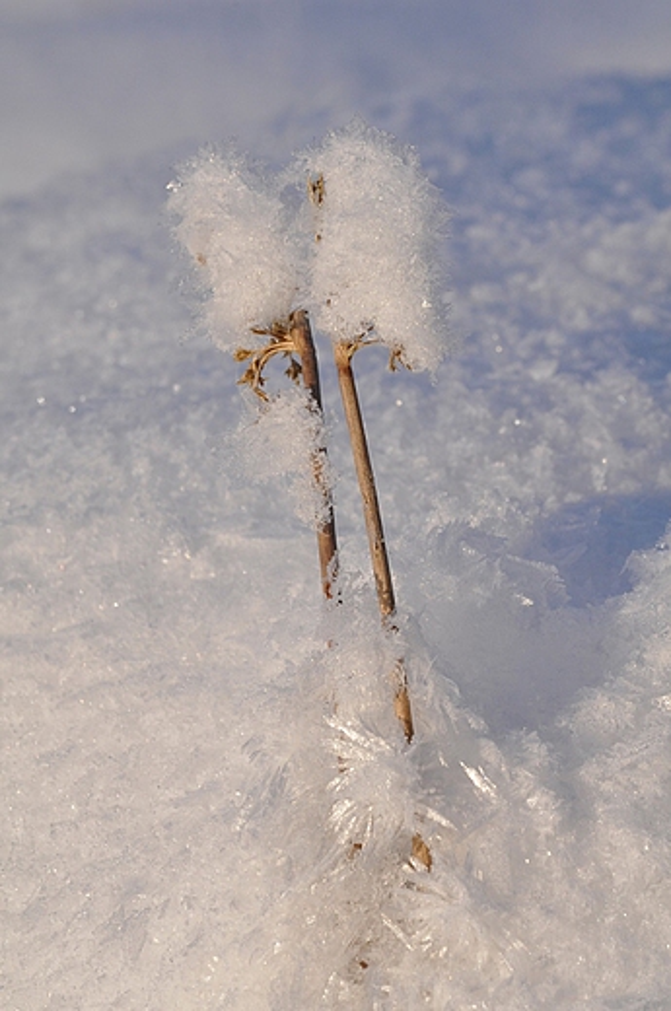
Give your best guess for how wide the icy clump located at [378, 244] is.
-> 17 mm
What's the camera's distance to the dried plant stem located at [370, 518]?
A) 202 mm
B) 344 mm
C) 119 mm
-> A) 202 mm
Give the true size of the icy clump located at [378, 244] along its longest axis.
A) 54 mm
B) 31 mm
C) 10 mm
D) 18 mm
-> B) 31 mm
